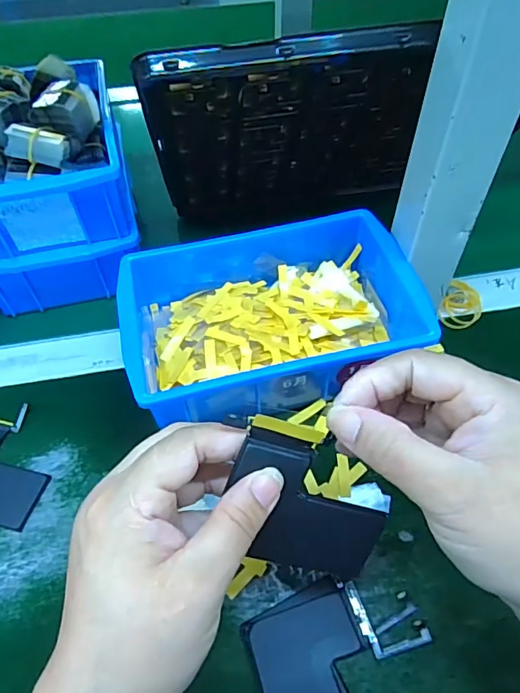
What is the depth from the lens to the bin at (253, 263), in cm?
35.6
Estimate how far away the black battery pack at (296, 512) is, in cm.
21.1
